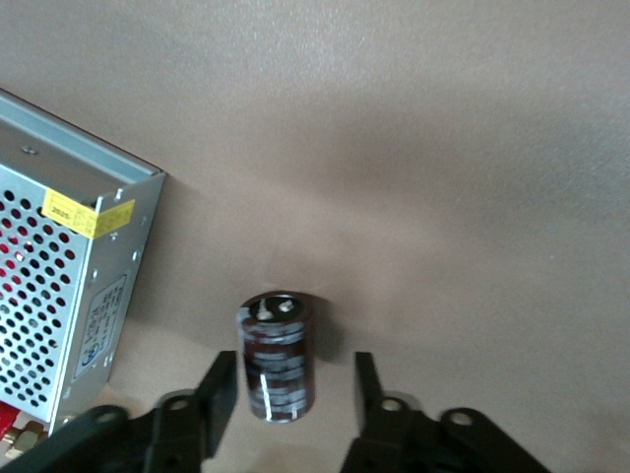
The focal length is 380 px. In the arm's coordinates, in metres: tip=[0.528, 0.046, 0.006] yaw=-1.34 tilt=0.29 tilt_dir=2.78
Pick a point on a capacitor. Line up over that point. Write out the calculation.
Capacitor: at (278, 357)
Spot straight below the gripper: (294, 385)
Gap right in the image ≈ -0.001 m
Gap up in the image ≈ 0.025 m
Image right, in the arm's axes = (cos(yaw), sin(yaw)) = (cos(-1.34), sin(-1.34)) = (0.229, -0.973)
Image up, in the arm's axes = (-sin(yaw), cos(yaw)) = (0.973, 0.229)
Move = gap right × image right + gap up × image up = -0.001 × (0.229, -0.973) + 0.025 × (0.973, 0.229) = (0.024, 0.007) m
Target = tip + move = (0.528, 0.046) + (0.024, 0.007) = (0.552, 0.053) m
Distance to move = √(0.024² + 0.007²) = 0.025 m
Lined up before the move (within 0.02 m)? 0.025 ≥ 0.02, so no
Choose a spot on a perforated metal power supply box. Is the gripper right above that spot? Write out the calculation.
Perforated metal power supply box: at (59, 286)
Spot straight below the gripper: (294, 385)
Gap right in the image ≈ -0.078 m
Gap up in the image ≈ 0.054 m
Image right, in the arm's axes = (cos(yaw), sin(yaw)) = (cos(-1.34), sin(-1.34)) = (0.229, -0.973)
Image up, in the arm's axes = (-sin(yaw), cos(yaw)) = (0.973, 0.229)
Move = gap right × image right + gap up × image up = -0.078 × (0.229, -0.973) + 0.054 × (0.973, 0.229) = (0.035, 0.088) m
Target = tip + move = (0.528, 0.046) + (0.035, 0.088) = (0.563, 0.134) m
Distance to move = √(0.035² + 0.088²) = 0.095 m
Lined up (within 0.02 m)? 0.095 ≥ 0.02, so no
